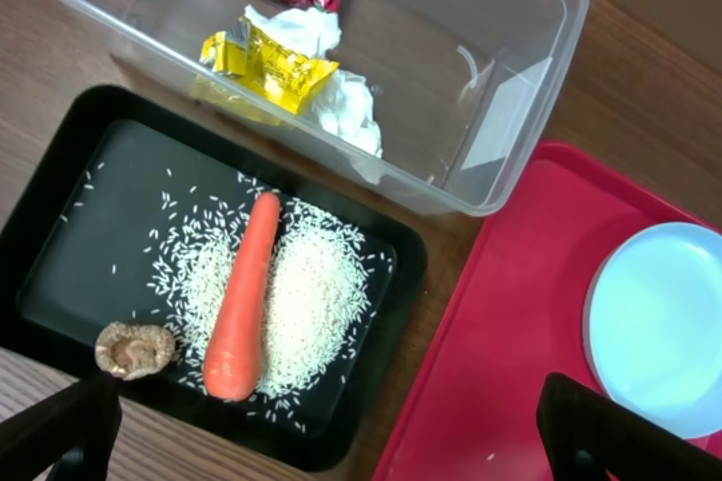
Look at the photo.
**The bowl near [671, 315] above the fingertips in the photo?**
yes

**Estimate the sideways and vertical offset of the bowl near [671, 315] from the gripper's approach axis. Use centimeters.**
right 31.3 and down 16.3

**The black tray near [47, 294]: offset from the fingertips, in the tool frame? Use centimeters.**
left 20.7, down 10.0 and forward 19.3

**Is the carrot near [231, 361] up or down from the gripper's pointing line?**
down

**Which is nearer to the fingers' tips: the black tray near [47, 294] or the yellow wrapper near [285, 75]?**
yellow wrapper

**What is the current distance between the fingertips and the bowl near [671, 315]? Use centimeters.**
43.5

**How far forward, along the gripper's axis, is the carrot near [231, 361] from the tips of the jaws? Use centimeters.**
15.6

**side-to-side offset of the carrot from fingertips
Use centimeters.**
left 6.7

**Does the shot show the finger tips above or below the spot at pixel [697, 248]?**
below

